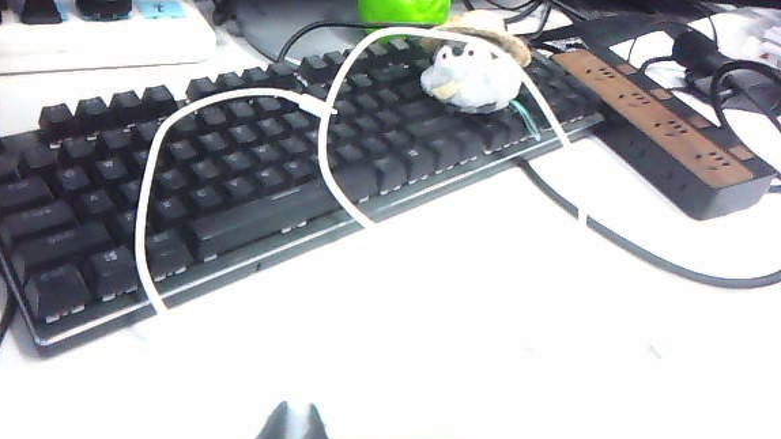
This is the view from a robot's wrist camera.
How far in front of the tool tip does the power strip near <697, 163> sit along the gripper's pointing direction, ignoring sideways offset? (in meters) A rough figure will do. Approx. 0.33 m
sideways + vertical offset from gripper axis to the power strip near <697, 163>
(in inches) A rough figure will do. Right: 10 in, down: 5 in
